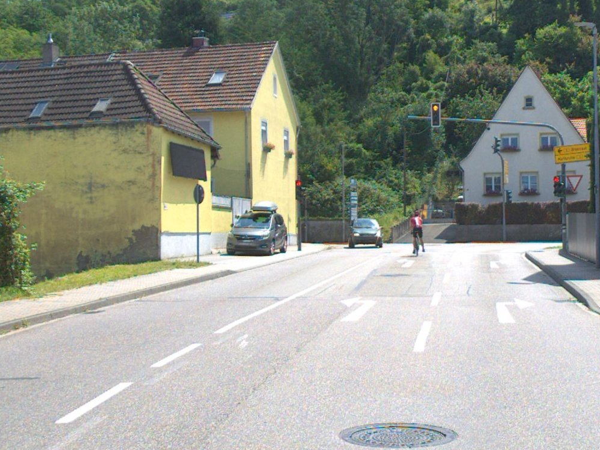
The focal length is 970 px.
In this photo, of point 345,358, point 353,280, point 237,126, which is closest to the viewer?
point 345,358

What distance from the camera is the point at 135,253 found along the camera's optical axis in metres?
34.5

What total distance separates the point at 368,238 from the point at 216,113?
30.6ft

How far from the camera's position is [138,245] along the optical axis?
3459 cm

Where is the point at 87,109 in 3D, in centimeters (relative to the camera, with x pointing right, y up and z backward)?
(-769, 399, -3648)

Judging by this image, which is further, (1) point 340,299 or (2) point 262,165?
(2) point 262,165

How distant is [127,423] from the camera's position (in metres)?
7.72

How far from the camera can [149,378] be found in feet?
32.8

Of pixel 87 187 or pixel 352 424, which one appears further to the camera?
pixel 87 187

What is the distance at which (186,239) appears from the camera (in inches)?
1435

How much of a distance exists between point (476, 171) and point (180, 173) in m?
37.6

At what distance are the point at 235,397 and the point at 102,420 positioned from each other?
3.98ft

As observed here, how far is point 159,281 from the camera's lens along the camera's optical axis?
937 inches

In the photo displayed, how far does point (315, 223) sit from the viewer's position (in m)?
66.8

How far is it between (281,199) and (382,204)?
23.6m

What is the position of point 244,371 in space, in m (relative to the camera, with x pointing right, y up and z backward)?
(-0.56, -1.43, -10.13)

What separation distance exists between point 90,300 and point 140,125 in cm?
1679

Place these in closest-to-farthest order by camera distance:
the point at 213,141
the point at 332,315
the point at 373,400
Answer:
the point at 373,400 < the point at 332,315 < the point at 213,141

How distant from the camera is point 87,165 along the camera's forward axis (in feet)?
116

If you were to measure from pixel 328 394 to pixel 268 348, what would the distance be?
3349 millimetres

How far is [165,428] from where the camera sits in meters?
7.36

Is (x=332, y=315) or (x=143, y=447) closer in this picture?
(x=143, y=447)

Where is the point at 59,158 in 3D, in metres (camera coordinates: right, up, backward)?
(-8.51, 2.28, -35.88)
